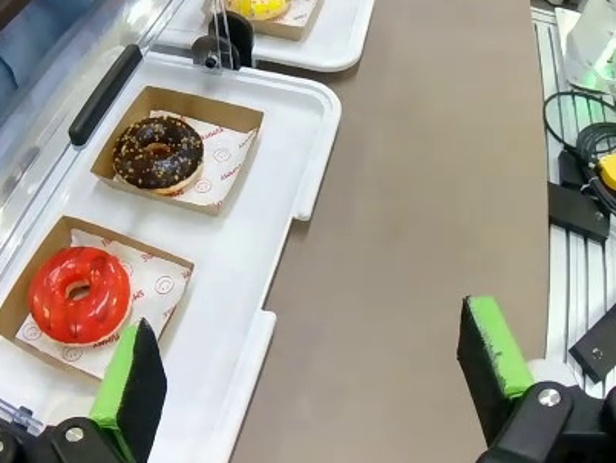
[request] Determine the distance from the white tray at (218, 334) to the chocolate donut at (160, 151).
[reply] about 0.193 m
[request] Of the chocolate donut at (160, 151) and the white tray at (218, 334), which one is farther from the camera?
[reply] the chocolate donut
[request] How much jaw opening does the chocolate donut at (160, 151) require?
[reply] about 0.090 m
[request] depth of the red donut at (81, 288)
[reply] about 0.455 m
